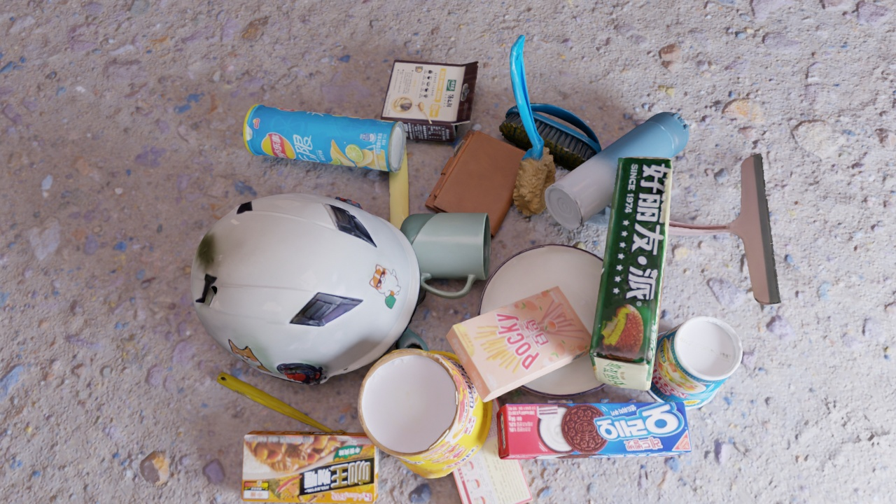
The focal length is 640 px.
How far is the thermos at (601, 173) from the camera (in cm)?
83.0
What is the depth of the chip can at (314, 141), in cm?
87.8
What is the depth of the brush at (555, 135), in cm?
87.9
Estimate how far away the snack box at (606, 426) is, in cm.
71.4
